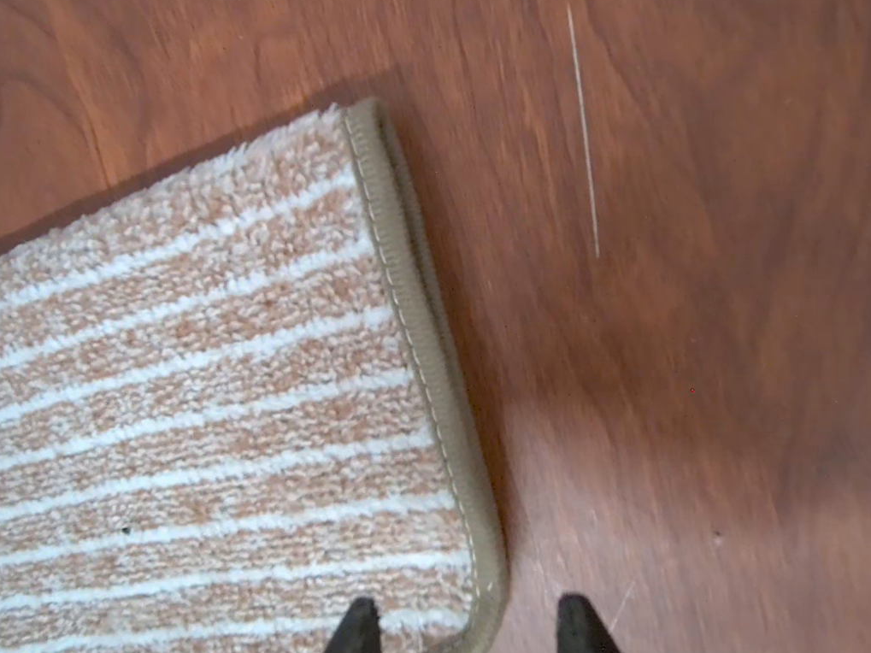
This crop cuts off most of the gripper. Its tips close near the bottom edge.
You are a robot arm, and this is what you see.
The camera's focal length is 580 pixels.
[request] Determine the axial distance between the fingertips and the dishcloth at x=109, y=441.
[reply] Roughly 0.062 metres.
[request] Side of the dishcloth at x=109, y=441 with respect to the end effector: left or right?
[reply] Pretty sure it's left.
